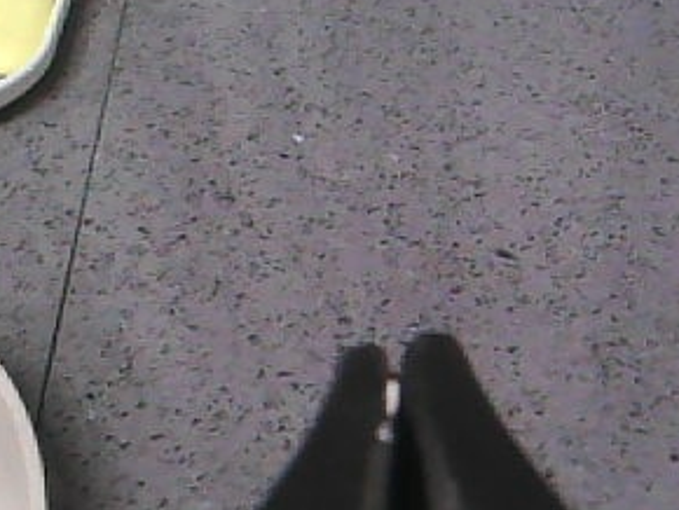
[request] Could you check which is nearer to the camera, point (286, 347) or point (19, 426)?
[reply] Point (19, 426)
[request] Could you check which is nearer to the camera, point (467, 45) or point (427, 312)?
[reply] Point (427, 312)
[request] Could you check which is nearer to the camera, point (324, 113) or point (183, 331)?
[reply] Point (183, 331)
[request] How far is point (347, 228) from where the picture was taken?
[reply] 34.1 cm
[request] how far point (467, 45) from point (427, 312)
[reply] 12.2 cm
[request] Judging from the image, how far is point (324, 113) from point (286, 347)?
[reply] 9.6 cm
